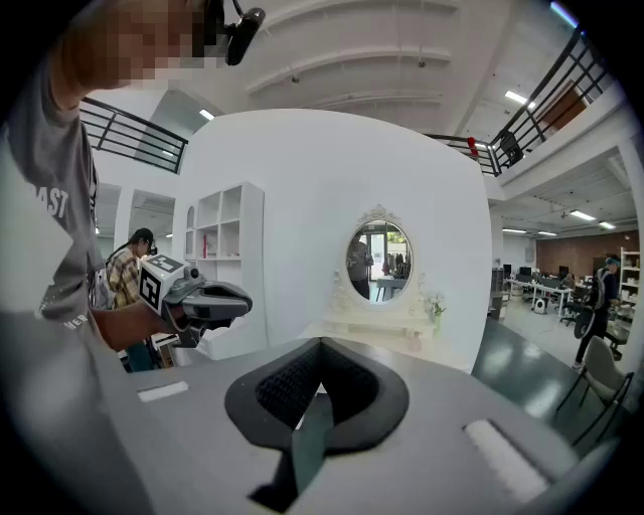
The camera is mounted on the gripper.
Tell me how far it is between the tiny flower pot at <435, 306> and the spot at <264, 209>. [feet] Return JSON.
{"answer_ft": 5.3}
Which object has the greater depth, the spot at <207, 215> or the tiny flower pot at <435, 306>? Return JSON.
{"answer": "spot at <207, 215>"}
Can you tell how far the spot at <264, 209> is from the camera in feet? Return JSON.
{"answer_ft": 4.5}
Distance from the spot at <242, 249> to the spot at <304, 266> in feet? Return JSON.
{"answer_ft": 1.8}
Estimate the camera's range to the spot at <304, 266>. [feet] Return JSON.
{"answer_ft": 4.1}
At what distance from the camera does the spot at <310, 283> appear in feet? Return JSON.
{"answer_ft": 4.1}
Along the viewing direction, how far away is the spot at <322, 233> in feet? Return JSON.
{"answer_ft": 3.9}
